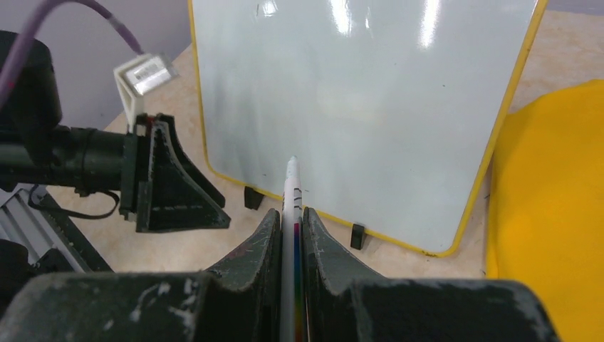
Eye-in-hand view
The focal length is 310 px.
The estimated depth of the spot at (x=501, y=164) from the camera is 33.6 centimetres.
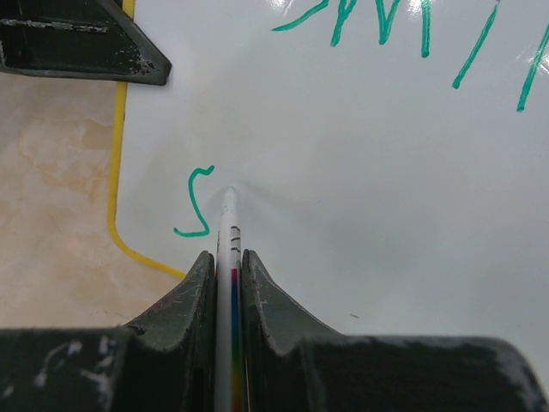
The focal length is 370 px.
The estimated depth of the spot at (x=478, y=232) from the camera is 20.2 centimetres.
